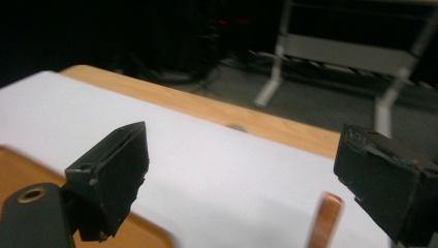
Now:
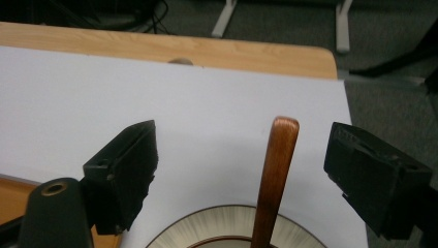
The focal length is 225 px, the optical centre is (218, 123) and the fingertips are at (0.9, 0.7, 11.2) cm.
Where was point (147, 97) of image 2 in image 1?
[206, 151]
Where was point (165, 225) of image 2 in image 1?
out of view
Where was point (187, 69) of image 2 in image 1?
[241, 135]
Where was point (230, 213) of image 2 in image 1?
out of view
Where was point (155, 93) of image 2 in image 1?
[213, 149]
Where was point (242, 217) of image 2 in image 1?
out of view
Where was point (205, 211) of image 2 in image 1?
out of view
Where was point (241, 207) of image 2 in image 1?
out of view
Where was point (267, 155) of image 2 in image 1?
[314, 220]
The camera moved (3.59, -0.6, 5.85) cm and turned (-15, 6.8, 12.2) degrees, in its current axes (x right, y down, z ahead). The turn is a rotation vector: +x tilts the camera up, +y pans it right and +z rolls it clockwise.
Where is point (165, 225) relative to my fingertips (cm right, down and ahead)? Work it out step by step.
In image 1: out of view, so can't triangulate
Depth by eye ≈ 21.4 cm
Right of the camera = (x - centre x) · depth / focal length = (165 - 218) · 21.4 / 225 = -5.0 cm
Down from the camera = (y - centre y) · depth / focal length = (225 - 123) · 21.4 / 225 = 9.7 cm
Offset = (right, down, depth) - fingertips = (-5.0, 9.7, 21.4) - (0.9, 0.7, 11.2) = (-5.9, 9.0, 10.2) cm
Between the fingers? no
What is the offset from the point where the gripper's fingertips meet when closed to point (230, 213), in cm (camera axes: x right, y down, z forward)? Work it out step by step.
In image 1: out of view, so can't triangulate
Depth by eye ≈ 19.0 cm
Right of the camera = (x - centre x) · depth / focal length = (230 - 218) · 19.0 / 225 = 1.0 cm
Down from the camera = (y - centre y) · depth / focal length = (213 - 123) · 19.0 / 225 = 7.6 cm
Offset = (right, down, depth) - fingertips = (1.0, 7.6, 19.0) - (0.9, 0.7, 11.2) = (0.1, 6.9, 7.8) cm
Between the fingers? no
